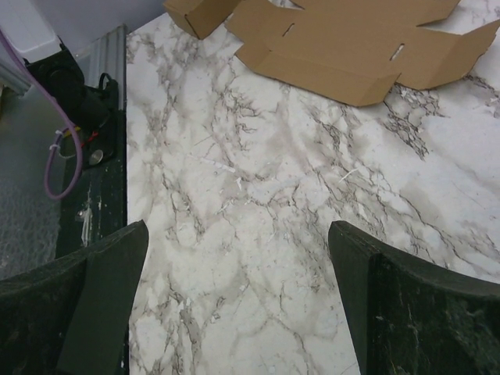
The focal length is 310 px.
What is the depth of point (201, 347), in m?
0.32
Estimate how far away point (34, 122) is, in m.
0.66
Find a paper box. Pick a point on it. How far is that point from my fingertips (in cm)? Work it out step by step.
Where the fingertips would meet: at (237, 226), depth ≈ 14.9 cm
Paper box: at (342, 50), depth ≈ 42.1 cm
Ahead = object depth - fingertip depth = 42.1 - 14.9 = 27.2 cm
Right of the fingertips ≈ 13.2 cm
Down from the fingertips ≈ -20.9 cm
Straight-line distance = sqrt(ahead^2 + right^2 + down^2) = sqrt(27.2^2 + 13.2^2 + (-20.9)^2) = 36.8 cm
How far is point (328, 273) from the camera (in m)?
0.30
